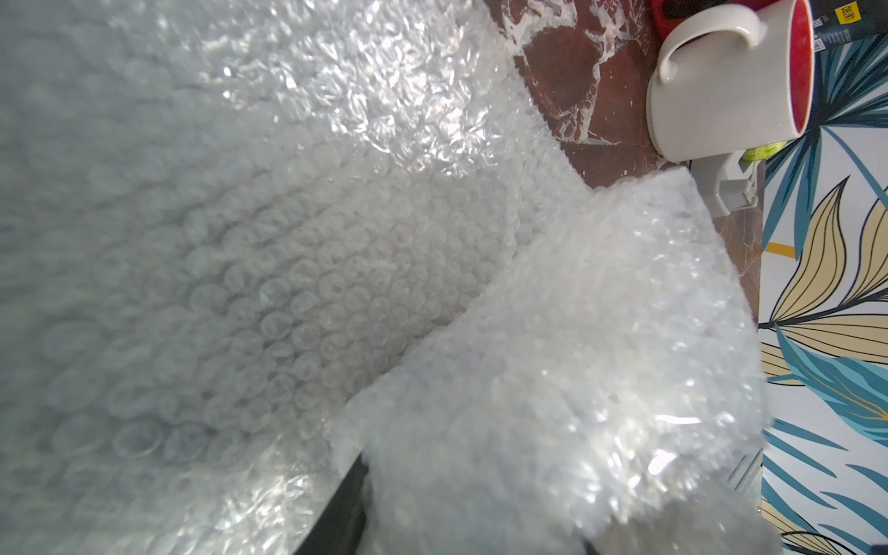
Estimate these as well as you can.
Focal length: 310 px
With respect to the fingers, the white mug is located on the right.
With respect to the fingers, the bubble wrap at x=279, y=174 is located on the left.
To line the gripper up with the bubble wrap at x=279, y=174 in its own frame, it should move 5.7 cm left and 6.9 cm up.
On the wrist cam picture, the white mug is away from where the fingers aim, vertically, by 10.2 cm up.
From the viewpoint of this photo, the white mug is 21.0 cm away.
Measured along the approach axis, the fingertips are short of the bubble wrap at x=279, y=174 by 4.9 cm.
